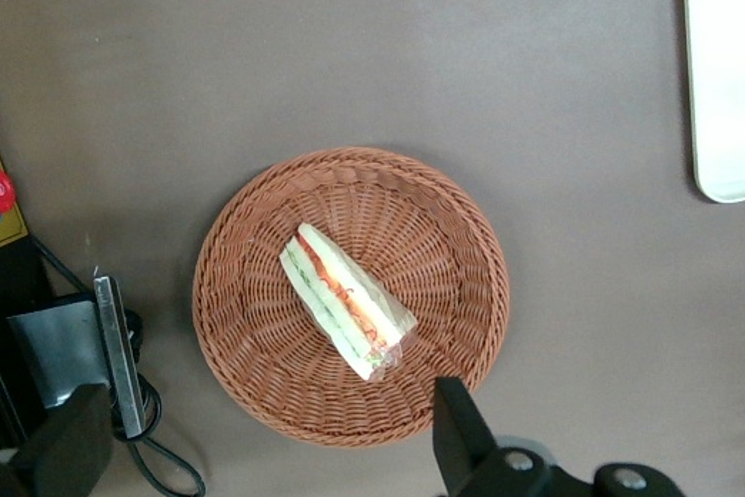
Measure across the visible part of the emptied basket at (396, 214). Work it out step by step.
Real size ≈ 29.0 cm
Opposite edges: (230, 392), (470, 198)
Size in the image = √((470 - 230)² + (392 - 198)²) = 309 px
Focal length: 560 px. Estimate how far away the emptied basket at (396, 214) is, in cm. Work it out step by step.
Distance from the camera = focal length × real size / size in the image = 560 × 29.0 / 309 = 52.6 cm
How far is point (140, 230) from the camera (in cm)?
55.0
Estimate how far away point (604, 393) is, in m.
0.599
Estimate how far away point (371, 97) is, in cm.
52.9
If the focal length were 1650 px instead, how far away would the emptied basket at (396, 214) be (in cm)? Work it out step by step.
Distance from the camera = focal length × real size / size in the image = 1650 × 29.0 / 309 = 154.9 cm
